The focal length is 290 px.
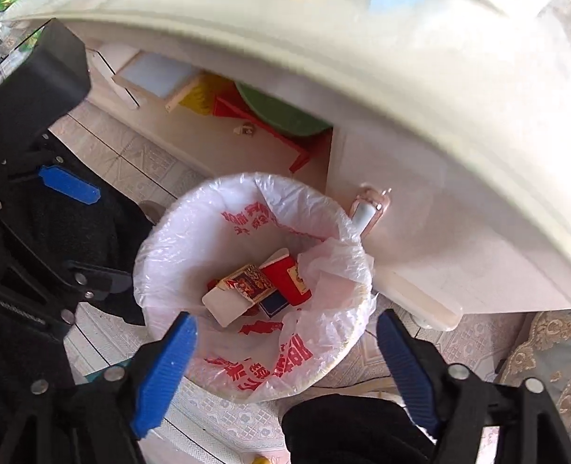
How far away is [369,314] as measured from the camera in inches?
11.16

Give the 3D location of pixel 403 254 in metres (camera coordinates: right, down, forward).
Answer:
(0.143, 0.027, 0.330)

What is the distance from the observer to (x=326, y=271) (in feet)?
1.048

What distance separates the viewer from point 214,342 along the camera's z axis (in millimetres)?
386

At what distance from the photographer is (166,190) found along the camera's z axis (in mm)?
614

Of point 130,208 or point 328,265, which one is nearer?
point 328,265

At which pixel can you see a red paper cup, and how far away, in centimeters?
[289,277], 44.1 centimeters

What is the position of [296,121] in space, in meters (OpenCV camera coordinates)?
(0.018, -0.179, 0.447)

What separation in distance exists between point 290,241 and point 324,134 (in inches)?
7.09

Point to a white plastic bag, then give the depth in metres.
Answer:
(158, 258), 0.321 metres

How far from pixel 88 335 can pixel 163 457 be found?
45.3 centimetres

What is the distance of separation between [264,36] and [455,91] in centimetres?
8.5

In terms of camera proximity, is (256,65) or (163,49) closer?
(256,65)

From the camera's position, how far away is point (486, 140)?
8.6 centimetres

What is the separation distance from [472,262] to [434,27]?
8.44 inches

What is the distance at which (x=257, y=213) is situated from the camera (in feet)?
1.344

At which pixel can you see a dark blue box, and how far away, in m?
(275, 304), 0.480 m

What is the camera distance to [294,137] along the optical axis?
425 millimetres

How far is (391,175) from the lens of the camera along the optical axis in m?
0.216

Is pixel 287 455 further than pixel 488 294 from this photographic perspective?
Yes

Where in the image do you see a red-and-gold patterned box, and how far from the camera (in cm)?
(249, 284), 44.5 cm
